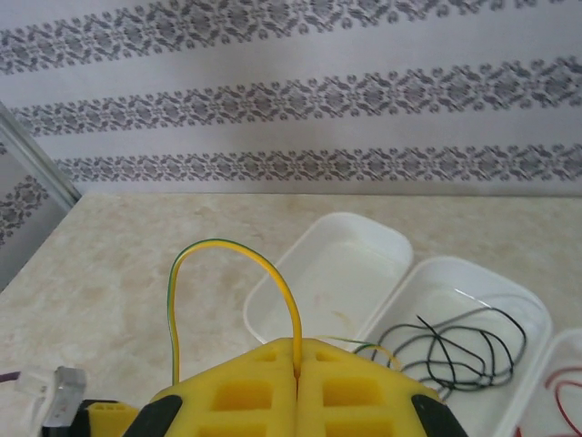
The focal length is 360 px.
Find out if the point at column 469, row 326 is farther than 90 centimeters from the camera Nope.
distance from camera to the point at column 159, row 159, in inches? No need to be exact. It's 29 inches away.
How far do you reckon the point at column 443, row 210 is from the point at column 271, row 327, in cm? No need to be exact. It comes to 35 centimeters.
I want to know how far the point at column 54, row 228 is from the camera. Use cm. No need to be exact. 87 centimeters from the camera.
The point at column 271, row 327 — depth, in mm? Estimated at 535 millimeters.
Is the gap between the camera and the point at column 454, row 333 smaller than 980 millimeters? Yep.
